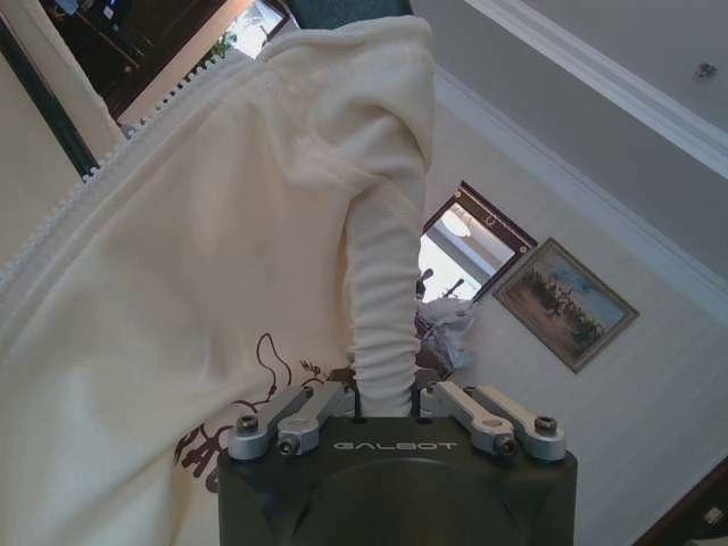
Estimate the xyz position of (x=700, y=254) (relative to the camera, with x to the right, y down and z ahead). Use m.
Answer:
(2.269, -0.149, 2.940)

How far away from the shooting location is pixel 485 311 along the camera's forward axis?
3.343 meters

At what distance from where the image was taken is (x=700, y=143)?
2.274 m

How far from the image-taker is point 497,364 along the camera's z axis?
3262 mm

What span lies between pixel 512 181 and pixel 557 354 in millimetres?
1343

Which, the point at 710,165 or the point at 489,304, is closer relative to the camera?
the point at 710,165

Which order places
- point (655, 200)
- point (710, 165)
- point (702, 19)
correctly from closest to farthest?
point (702, 19) < point (710, 165) < point (655, 200)

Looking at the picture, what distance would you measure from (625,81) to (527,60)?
59.1 cm

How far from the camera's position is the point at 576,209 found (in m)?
3.306

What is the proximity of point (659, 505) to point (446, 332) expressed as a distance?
1.790 metres

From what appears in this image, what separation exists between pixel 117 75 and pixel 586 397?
4076 mm

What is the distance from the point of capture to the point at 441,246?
3.446m

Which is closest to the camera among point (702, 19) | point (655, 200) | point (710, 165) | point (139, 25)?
point (702, 19)

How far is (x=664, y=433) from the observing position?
9.657 feet

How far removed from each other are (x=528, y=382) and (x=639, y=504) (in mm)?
1013

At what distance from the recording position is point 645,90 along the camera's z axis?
2323 mm

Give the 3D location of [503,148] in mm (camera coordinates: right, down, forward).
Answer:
(1137, -1011, 3506)

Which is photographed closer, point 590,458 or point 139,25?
point 590,458

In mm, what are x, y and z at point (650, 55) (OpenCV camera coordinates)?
(1426, -1087, 2165)

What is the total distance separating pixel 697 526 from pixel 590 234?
6.377ft

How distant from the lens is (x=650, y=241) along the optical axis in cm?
315.6

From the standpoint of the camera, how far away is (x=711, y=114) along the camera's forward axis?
2172 millimetres

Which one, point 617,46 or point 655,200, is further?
point 655,200
